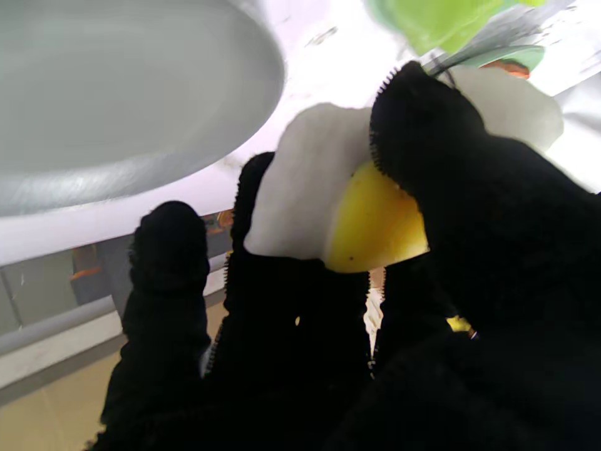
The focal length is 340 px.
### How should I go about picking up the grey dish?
Hold it by the rim and keep it level as you lift it.

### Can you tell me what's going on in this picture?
Black fingers are gripping a soft-looking white and yellow item beside a large grey dish on a pale surface.

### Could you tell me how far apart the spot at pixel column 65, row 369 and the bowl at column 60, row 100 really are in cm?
35.0 centimetres

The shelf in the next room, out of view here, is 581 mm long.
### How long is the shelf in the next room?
581 mm

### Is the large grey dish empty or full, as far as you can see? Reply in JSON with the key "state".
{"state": "empty"}

